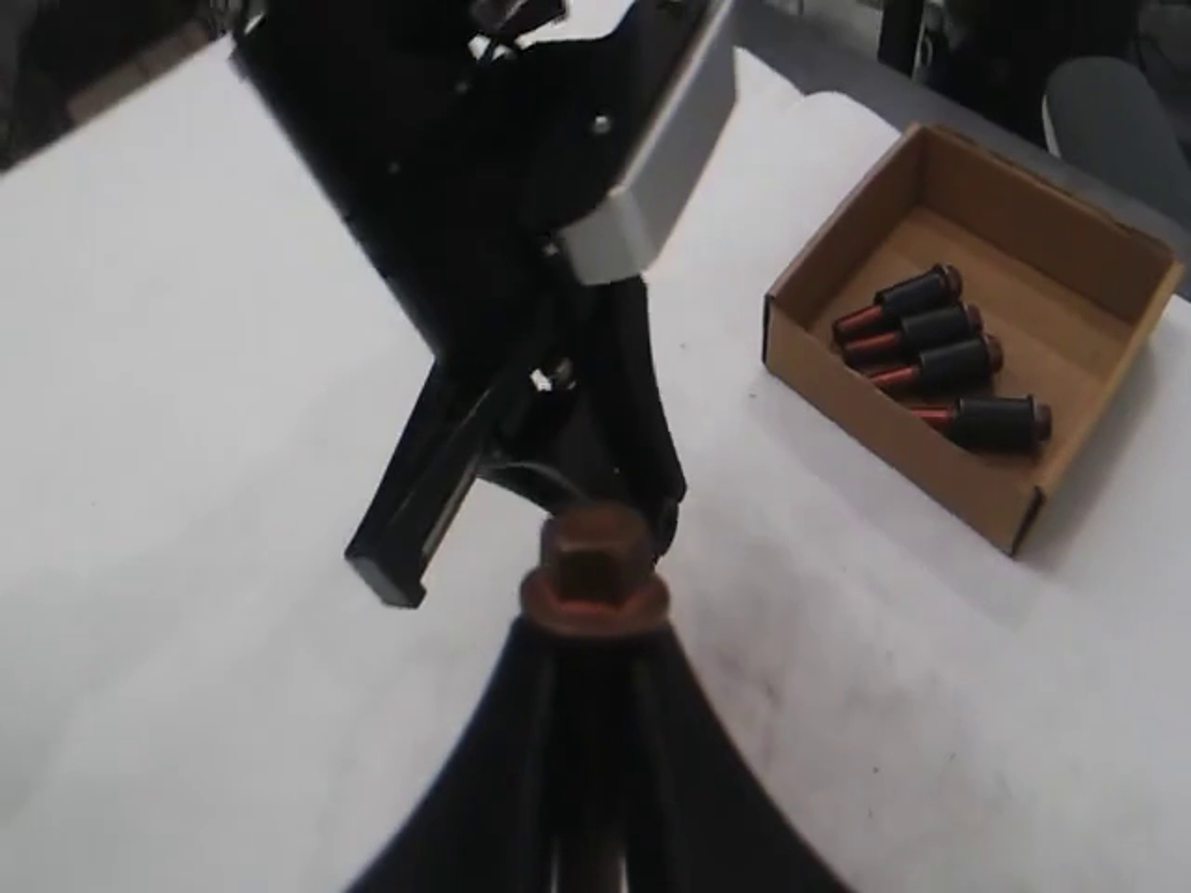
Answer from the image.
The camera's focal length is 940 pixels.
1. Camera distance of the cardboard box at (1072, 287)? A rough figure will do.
476 mm or so.
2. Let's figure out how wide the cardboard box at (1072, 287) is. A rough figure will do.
I'd put it at 147 mm.
